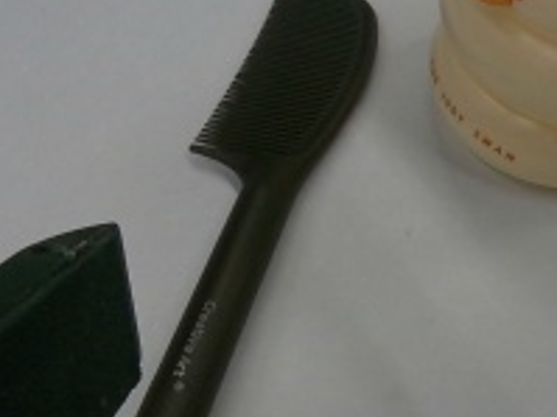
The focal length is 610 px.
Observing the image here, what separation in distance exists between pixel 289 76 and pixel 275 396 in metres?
0.13

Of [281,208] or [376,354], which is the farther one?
[281,208]

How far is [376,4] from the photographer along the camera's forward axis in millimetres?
279

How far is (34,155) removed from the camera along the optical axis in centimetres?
24.8

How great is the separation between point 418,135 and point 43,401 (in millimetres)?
192

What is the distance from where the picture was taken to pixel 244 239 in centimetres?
20.5

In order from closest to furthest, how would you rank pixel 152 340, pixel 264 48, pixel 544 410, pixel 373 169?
pixel 544 410 < pixel 152 340 < pixel 373 169 < pixel 264 48

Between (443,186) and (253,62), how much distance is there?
0.09 m

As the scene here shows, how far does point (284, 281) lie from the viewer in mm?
210

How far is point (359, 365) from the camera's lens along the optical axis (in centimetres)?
19.2

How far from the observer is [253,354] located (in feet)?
0.65

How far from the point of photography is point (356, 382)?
0.19m

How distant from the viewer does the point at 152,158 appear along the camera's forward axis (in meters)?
0.24

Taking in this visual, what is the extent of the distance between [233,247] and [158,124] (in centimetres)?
7.3

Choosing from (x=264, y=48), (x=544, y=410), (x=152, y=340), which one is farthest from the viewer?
(x=264, y=48)

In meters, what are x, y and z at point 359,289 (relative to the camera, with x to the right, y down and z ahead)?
(0.028, 0.028, 0.206)

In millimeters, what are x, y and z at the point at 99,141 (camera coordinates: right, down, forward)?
(-66, -25, 250)

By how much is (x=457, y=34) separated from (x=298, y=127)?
7.0 centimetres

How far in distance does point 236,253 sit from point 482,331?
8.5 centimetres

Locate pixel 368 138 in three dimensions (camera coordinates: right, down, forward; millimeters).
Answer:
(36, -27, 240)

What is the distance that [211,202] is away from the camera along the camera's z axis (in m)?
0.23

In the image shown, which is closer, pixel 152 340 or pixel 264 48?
pixel 152 340

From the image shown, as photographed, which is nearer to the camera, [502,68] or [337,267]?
[502,68]
